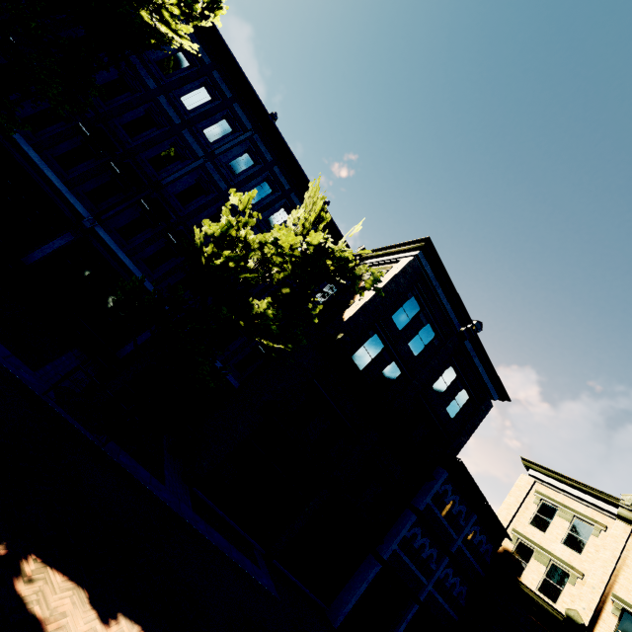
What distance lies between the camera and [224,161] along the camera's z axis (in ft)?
51.9

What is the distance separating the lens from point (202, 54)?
1503 centimetres

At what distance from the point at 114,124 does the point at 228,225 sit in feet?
31.3

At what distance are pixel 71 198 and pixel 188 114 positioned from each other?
21.3ft

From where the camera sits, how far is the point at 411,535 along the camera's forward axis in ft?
53.1

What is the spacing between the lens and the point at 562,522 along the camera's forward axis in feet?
62.7

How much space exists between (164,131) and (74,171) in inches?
163

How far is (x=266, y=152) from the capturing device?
54.5ft

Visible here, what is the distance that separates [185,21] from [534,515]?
33695 millimetres

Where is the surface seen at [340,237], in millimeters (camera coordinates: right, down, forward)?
(1394, -4522, 18203)

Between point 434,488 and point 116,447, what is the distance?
49.4 ft

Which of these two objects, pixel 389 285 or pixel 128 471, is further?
pixel 389 285

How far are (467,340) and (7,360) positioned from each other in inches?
752

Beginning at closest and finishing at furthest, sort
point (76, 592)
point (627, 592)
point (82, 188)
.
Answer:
1. point (76, 592)
2. point (82, 188)
3. point (627, 592)

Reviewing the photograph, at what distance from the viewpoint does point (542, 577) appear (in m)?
17.8

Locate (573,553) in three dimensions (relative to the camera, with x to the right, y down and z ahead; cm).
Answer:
(1448, 1336, 1778)

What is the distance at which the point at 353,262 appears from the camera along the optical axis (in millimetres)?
10391

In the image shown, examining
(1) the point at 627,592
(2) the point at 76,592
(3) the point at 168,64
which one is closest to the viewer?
(2) the point at 76,592

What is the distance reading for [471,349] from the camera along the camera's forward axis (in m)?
18.1

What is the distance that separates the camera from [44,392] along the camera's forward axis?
25.6 feet

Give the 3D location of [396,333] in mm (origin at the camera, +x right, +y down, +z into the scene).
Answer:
(4053, 870, 15914)

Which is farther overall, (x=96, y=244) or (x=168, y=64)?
(x=168, y=64)

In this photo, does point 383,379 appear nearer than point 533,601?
Yes
